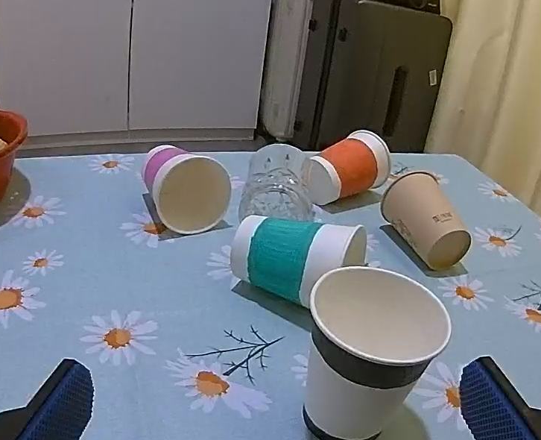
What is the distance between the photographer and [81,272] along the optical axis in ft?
1.196

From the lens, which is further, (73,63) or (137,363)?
(73,63)

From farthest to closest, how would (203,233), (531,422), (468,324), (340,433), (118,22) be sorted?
1. (118,22)
2. (203,233)
3. (468,324)
4. (340,433)
5. (531,422)

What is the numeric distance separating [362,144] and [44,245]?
36.0cm

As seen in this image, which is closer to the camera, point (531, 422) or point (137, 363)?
point (531, 422)

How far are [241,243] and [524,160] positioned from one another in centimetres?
109.1

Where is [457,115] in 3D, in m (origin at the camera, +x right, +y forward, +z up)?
(0.583, 1.330, 0.328)

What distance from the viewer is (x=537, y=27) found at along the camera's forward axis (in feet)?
3.337

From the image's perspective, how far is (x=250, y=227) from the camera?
36.0cm

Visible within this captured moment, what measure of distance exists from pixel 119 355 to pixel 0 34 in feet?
5.042

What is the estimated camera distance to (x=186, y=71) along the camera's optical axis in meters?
1.636

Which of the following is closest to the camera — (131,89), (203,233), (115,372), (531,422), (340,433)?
(531,422)

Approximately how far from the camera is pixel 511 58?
1113 millimetres

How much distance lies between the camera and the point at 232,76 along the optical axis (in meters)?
1.704

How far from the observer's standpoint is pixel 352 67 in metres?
1.273

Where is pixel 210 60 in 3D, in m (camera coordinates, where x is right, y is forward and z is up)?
(-0.225, 1.642, 0.598)

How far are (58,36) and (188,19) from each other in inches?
18.69

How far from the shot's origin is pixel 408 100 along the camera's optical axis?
135.3 cm

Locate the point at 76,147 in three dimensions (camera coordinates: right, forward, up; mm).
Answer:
(-734, 1622, 278)

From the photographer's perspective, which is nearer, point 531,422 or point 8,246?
point 531,422

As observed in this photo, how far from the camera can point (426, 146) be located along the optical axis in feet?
4.768

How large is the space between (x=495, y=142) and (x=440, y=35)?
1.226ft

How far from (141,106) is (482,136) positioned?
1197 millimetres
